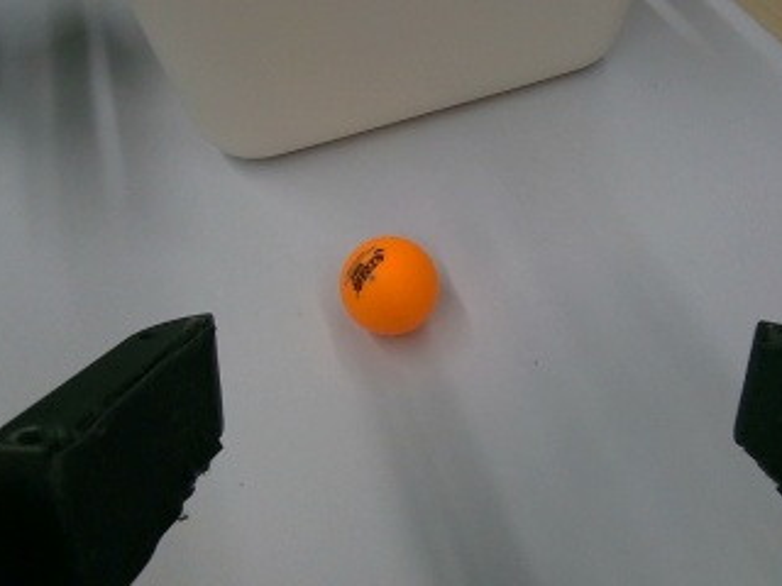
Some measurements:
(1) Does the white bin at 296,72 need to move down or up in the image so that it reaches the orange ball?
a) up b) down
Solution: b
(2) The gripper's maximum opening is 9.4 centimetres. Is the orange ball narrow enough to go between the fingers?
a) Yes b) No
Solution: a
